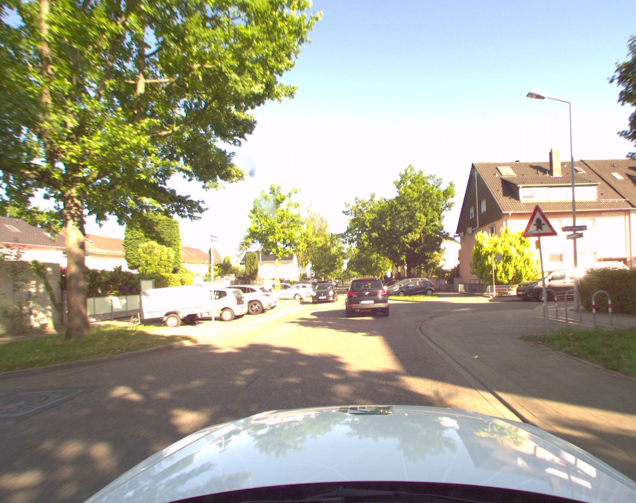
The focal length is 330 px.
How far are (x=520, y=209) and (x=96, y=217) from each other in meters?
27.7

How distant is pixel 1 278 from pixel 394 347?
12.9 metres

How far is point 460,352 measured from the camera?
631 cm

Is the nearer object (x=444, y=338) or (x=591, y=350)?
(x=591, y=350)

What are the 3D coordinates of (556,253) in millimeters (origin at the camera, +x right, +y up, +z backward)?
(20223, -90, -25729)

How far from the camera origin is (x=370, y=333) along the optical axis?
9.50 metres

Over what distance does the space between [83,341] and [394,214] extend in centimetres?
3578

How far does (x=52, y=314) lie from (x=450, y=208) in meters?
38.8

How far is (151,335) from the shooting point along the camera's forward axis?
10240 mm

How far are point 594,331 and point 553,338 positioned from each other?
1393mm

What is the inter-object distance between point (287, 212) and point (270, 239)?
16.5 ft

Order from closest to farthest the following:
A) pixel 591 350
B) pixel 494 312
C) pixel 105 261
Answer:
pixel 591 350, pixel 494 312, pixel 105 261

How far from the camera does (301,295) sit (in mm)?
32643

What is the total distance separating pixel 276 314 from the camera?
60.3 ft

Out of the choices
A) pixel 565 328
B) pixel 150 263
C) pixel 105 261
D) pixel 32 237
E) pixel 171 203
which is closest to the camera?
pixel 565 328

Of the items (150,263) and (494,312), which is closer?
(494,312)

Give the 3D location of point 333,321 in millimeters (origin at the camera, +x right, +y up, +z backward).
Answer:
(649, -2639, -12490)

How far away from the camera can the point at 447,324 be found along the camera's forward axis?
10048 millimetres

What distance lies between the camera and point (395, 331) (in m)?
9.63

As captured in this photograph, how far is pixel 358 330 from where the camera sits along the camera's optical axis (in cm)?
1015

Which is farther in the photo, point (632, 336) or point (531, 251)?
point (531, 251)

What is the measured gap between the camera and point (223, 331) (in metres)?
11.7

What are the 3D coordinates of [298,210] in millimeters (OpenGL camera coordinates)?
(-1456, 3520, -30525)
